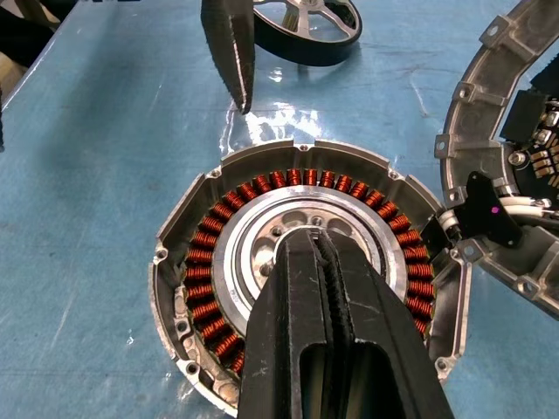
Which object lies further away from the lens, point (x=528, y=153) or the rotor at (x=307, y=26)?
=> the rotor at (x=307, y=26)
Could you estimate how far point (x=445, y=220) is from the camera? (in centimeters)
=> 10.7 cm
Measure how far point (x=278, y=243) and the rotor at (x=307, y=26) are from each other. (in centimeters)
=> 14.9 cm
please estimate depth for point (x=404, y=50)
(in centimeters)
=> 22.1 cm
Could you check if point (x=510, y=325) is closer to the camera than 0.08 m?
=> nope
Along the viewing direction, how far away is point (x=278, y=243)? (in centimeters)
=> 10.9 cm
